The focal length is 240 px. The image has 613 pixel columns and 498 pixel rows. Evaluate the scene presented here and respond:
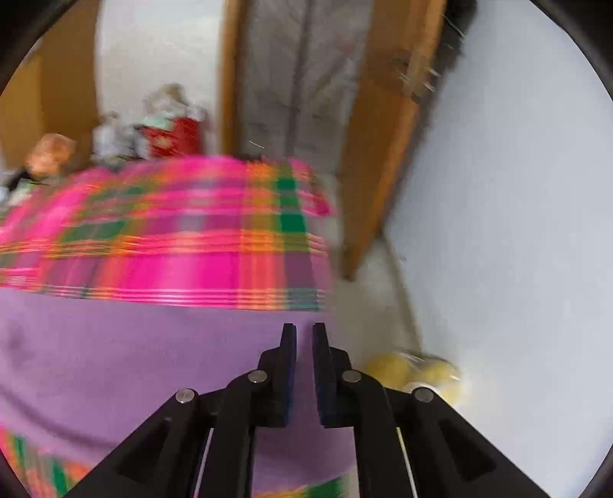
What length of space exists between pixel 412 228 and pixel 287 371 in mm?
1112

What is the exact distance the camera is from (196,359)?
13.6cm

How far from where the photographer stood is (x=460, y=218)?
2.234ft

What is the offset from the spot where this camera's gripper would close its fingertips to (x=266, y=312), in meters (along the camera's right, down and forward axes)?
(-0.027, -0.005, 0.036)

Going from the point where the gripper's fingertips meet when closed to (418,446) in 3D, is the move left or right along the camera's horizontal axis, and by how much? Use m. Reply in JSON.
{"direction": "right", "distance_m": 0.033}

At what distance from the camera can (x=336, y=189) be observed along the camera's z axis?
1.61 metres

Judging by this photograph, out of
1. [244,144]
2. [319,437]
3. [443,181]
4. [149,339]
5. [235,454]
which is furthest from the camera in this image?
[244,144]

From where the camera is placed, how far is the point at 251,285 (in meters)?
0.18

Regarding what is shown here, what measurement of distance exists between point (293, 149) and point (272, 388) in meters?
1.83

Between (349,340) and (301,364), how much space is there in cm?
81.5

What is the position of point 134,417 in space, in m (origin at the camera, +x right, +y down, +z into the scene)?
(-0.110, 0.096, 0.099)

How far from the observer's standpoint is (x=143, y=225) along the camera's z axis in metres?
0.21

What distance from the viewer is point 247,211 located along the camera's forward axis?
0.24 meters

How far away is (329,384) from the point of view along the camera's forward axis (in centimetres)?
7.9

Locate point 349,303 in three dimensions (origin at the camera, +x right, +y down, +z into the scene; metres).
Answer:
(0.204, 0.154, 1.016)

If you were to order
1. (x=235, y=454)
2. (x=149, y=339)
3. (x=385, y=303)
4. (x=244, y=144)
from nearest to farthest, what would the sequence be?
(x=235, y=454) → (x=149, y=339) → (x=385, y=303) → (x=244, y=144)

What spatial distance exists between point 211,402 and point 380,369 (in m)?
0.74

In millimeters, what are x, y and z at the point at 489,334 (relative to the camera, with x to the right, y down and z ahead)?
(546, 192, 513)

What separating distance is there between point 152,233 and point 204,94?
137.3 cm

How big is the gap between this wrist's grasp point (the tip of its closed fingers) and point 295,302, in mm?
47

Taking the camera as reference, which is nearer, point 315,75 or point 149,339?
point 149,339

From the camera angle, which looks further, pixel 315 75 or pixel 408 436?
pixel 315 75

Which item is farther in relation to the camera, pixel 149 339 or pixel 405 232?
pixel 405 232

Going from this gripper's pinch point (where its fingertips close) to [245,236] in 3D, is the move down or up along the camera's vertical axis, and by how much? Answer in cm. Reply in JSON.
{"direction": "up", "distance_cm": 6.7}

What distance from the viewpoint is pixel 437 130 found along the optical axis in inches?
29.80

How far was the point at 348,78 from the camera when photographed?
46.55 inches

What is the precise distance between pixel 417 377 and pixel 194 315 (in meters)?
0.68
